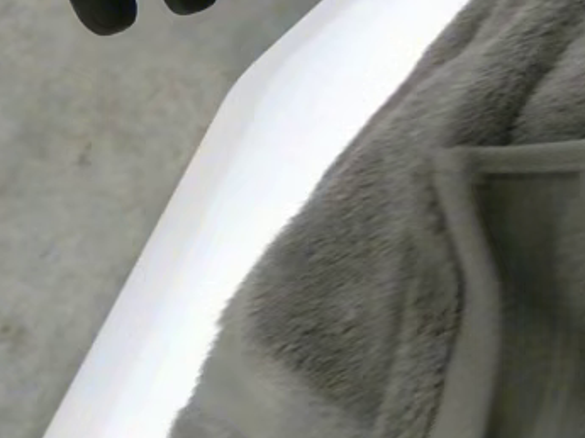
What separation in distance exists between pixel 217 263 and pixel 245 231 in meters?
0.03

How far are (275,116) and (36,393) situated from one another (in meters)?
0.34

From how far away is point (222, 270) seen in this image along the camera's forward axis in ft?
1.67

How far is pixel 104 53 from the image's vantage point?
32.71 inches

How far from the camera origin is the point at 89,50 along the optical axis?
32.26 inches

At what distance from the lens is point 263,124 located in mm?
642

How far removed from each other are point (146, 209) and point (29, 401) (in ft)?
0.77

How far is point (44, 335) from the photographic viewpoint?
2.222ft

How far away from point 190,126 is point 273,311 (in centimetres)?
67.0

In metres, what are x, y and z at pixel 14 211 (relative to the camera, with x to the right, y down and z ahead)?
(-0.277, -0.010, 0.701)

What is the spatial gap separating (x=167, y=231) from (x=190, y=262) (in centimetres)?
14.5

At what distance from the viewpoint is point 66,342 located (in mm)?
687

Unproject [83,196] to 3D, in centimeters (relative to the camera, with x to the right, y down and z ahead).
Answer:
(-22.4, -2.7, 75.1)

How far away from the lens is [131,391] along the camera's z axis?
51.9cm

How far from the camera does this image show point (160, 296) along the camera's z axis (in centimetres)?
60.4

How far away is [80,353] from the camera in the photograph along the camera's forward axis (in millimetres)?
690

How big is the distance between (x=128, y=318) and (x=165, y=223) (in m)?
0.13

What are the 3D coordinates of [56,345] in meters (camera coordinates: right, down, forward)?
(-0.224, 0.119, 0.680)
